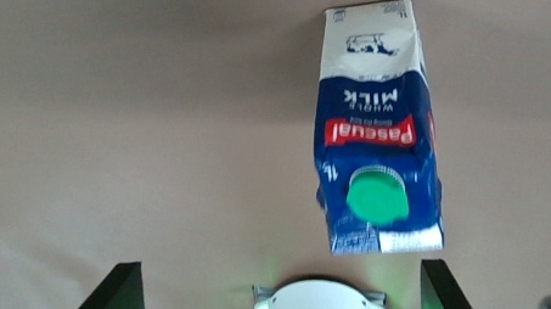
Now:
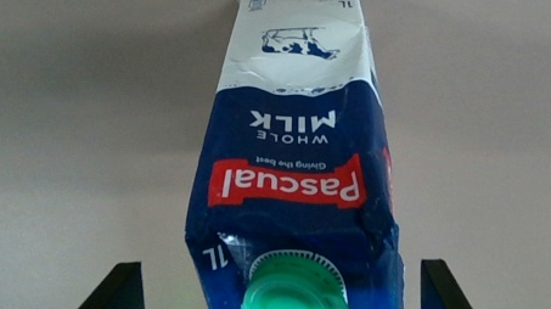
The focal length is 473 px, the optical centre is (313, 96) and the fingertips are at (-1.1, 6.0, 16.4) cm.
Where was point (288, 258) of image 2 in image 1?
[372, 172]
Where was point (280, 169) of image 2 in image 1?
[365, 124]
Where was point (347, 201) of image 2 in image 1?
[405, 143]
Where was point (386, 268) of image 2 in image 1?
[427, 176]
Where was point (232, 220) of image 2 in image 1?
[339, 153]
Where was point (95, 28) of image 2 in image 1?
[222, 35]
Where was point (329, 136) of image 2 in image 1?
[393, 105]
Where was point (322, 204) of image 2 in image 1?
[390, 145]
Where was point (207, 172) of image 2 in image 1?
[322, 126]
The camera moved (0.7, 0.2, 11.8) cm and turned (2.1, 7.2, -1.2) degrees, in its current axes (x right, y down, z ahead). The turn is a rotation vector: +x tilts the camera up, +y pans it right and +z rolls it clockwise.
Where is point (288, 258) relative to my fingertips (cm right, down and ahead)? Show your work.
Same point in image 1: (372, 172)
Lens distortion: small
With the camera's turn undone = (372, 172) rotated by (-2.1, -7.2, 1.2) degrees = (311, 190)
Parallax in y = 190 - 258 = -68 px
Pixels from centre = 190 - 96 = 94 px
Depth = (focal length * move down - pixels from centre * move ahead) / parallax = (473 * 0.2 - 94 * 11.8) / (-68) = (94.6 - 1109.2) / (-68) = -1014.6 / (-68) = 14.9 cm
Right of the camera = (x - centre x) * depth / focal length = (288 - 313) * 14.9 / 473 = -0.8 cm
Down from the camera = (y - centre y) * depth / focal length = (258 - 96) * 14.9 / 473 = 5.1 cm
From the fingertips = (right, down, depth) - fingertips = (-0.8, 5.1, 14.9) - (-1.1, 6.0, 16.4) = (0.3, -0.9, -1.5) cm
Between the fingers? yes
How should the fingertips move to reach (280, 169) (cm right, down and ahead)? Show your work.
Same point in image 1: (365, 124)
Lens distortion: small
With the camera's turn undone = (365, 124) rotated by (-2.1, -7.2, 1.2) degrees = (305, 142)
Parallax in y = 142 - 169 = -27 px
Pixels from centre = 142 - 96 = 46 px
Depth = (focal length * move down - pixels from centre * move ahead) / parallax = (473 * 0.2 - 46 * 11.8) / (-27) = (94.6 - 542.8) / (-27) = -448.2 / (-27) = 16.6 cm
Right of the camera = (x - centre x) * depth / focal length = (280 - 313) * 16.6 / 473 = -1.2 cm
Down from the camera = (y - centre y) * depth / focal length = (169 - 96) * 16.6 / 473 = 2.6 cm
From the fingertips = (right, down, depth) - fingertips = (-1.2, 2.6, 16.6) - (-1.1, 6.0, 16.4) = (-0.1, -3.4, 0.2) cm
Between the fingers? no
